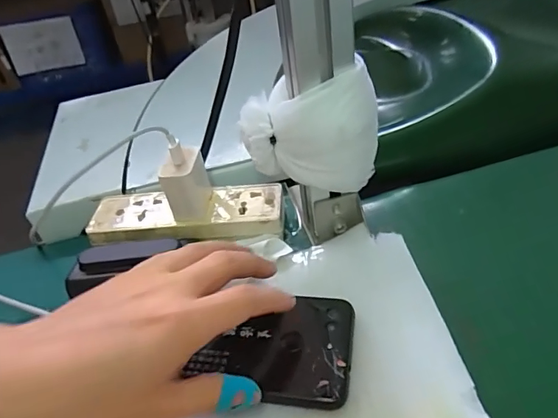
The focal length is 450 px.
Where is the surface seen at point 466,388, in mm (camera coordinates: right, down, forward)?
(111, 106, 266)

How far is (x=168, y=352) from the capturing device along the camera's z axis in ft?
0.735

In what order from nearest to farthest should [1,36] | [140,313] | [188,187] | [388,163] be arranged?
[140,313], [188,187], [388,163], [1,36]

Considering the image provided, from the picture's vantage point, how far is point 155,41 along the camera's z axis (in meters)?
2.146

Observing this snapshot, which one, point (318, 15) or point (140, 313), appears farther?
point (318, 15)

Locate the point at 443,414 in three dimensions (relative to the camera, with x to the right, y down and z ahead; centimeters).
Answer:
(9.5, 11.9, 26.0)

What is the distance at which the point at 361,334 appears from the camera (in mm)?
300

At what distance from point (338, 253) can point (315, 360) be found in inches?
3.78

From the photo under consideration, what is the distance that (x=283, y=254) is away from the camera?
1.201ft

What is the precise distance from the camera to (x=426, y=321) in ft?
0.972

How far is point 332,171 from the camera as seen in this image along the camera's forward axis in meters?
0.322

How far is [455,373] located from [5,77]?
2581mm

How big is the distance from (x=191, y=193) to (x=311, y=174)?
0.127 m

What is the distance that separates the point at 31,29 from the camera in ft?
7.000

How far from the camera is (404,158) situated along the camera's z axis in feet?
1.650

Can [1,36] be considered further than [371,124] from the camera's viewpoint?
Yes

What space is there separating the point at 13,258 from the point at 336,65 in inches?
13.56

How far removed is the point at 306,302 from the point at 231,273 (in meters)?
0.070

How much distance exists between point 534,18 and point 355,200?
32.22 inches

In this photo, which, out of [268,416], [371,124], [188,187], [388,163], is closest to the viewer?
[268,416]

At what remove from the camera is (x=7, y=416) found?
0.672ft

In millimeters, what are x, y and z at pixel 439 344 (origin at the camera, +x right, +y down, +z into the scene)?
(102, 86, 286)

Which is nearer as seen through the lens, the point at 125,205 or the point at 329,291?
the point at 329,291
